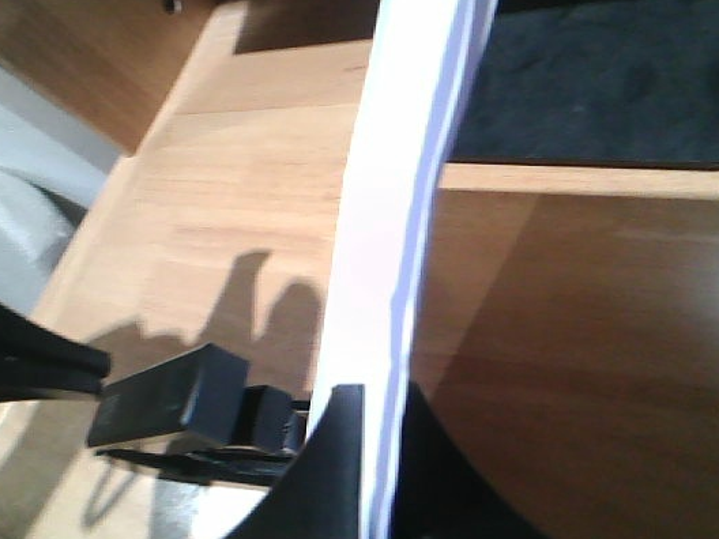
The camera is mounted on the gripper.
Is the point at (323, 437) farther from the camera than the point at (520, 403), or is it the other way around? -> The point at (520, 403)
Is the point at (563, 527) farther from the camera than the point at (136, 237), or is it the other way around? -> The point at (136, 237)
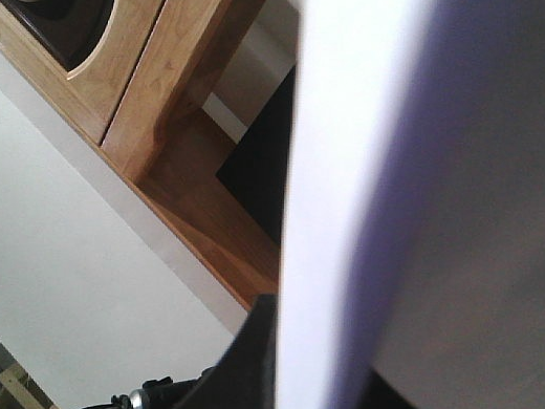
Is the point at (152, 308) farther from the camera than the point at (393, 116), or is it the other way around? -> The point at (152, 308)
Is the point at (153, 26) farther from the camera than the point at (343, 394), or is it the other way around? -> The point at (153, 26)
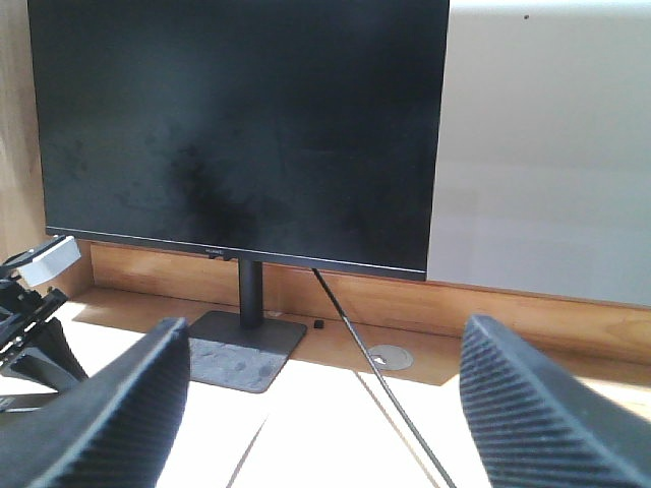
Is the point at (86, 406) farther from the camera than the point at (228, 163), or is it the other way around? -> The point at (228, 163)
Is the point at (49, 132) farther from the camera than the point at (179, 304), or is it the other way around? -> The point at (179, 304)
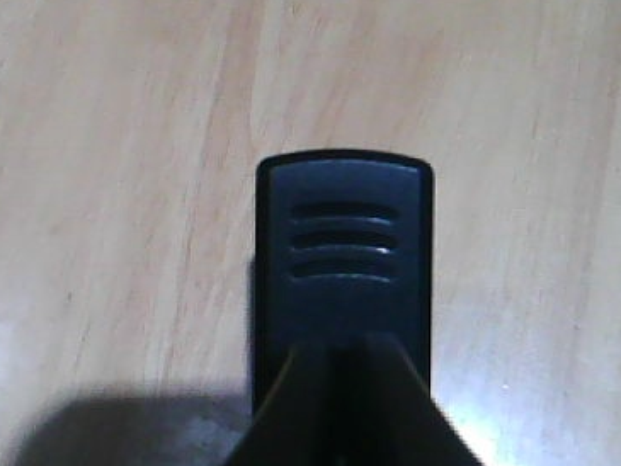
Is the point at (392, 201) farther from the camera than the point at (222, 237), or is it the other way around? -> The point at (222, 237)
Is the point at (106, 409) farther from the camera than the point at (342, 358), or is it the other way around? -> The point at (106, 409)
